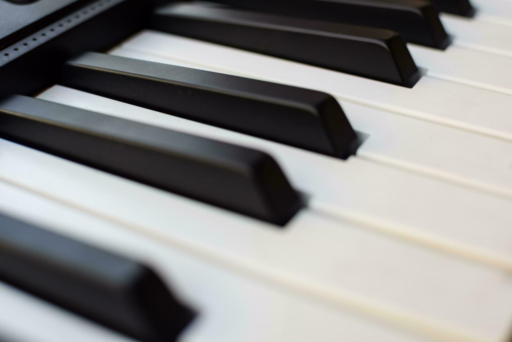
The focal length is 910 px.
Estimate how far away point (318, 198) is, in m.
0.19
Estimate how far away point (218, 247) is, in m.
0.18
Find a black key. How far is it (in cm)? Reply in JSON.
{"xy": [219, 101], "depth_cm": 21.3}
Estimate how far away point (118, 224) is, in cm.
18.6
